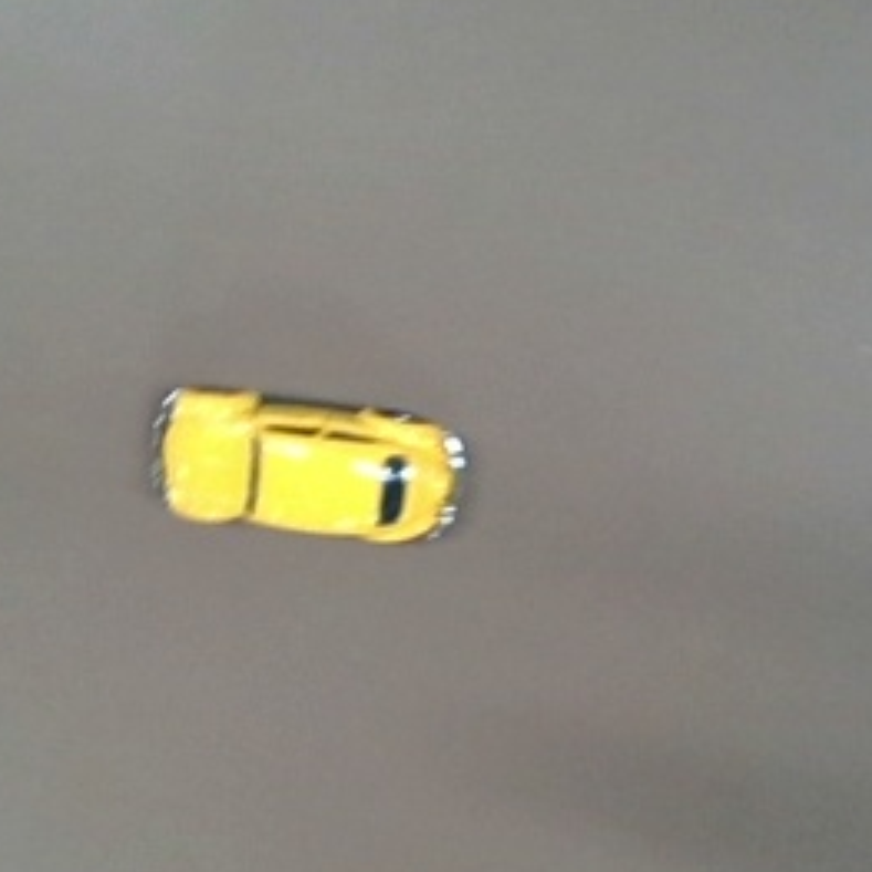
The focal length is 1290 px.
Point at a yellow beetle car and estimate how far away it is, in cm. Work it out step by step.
Location: (326, 469)
Endpoints: (154, 448), (463, 484)
Size in pixels = √((463 − 154)² + (484 − 448)²) = 311 px
True size ≈ 11.2 cm
Distance = focal length × true size / size in pixels = 1290 × 11.2 / 311 = 46.5 cm
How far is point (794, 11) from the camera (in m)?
0.420
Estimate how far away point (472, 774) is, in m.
0.509
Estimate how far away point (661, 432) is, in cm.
46.4
